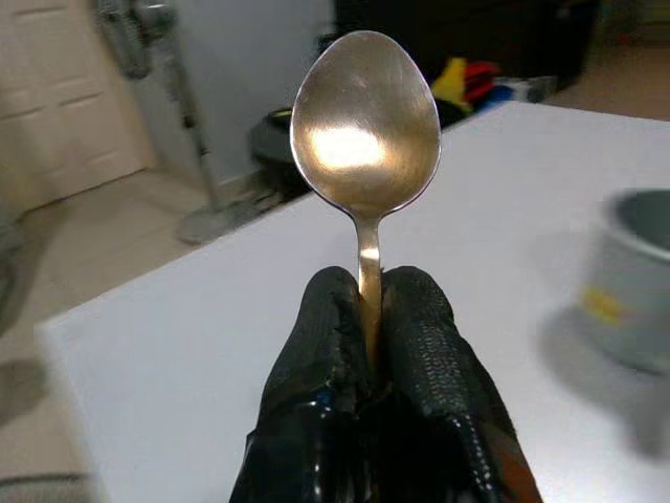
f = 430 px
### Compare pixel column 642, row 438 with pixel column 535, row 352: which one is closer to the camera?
Pixel column 642, row 438.

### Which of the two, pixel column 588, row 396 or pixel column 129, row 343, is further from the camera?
Pixel column 129, row 343.

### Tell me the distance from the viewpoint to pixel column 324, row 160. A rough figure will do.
12 centimetres.

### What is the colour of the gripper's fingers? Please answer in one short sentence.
The gripper's fingers are black.

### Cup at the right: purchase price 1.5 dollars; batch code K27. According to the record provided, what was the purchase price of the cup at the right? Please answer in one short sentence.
The purchase price of the cup was 1.5 dollars.

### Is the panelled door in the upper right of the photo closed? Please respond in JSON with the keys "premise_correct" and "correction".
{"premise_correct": false, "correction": "The panelled door is in the upper left of the photo, not the upper right."}

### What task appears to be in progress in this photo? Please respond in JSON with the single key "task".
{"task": "holding a metal spoon upright in the gripper above a table"}

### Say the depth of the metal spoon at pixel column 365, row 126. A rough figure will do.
12 centimetres.

